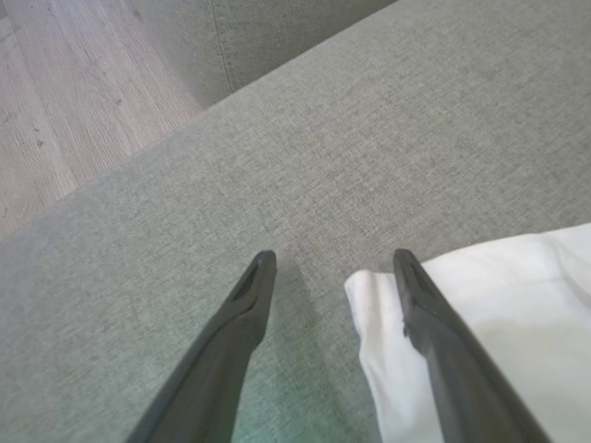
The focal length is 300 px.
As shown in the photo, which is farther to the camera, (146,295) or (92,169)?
(92,169)

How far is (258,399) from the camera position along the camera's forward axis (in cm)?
10.0

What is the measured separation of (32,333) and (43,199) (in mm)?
578

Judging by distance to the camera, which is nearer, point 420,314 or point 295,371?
point 420,314

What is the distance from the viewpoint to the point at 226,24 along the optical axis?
235 mm

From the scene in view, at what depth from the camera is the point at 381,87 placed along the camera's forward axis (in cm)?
13.1

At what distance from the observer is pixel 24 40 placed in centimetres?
66.0

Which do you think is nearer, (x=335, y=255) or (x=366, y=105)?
(x=335, y=255)

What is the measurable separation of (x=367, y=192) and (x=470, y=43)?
0.09 metres

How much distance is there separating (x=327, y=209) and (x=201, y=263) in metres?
0.05

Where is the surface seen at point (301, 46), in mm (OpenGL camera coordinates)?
(5, 145, -254)

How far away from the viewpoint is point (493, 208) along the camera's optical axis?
10.3 cm

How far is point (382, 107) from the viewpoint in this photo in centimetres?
12.7

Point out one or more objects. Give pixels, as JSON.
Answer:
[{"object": "white sleeve", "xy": [554, 320]}]

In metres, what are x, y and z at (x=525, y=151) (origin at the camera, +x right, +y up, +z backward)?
(0.089, 0.028, -0.106)

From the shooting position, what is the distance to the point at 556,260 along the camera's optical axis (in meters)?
0.09

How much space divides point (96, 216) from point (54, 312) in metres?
0.04

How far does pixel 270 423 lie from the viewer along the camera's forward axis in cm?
9.8
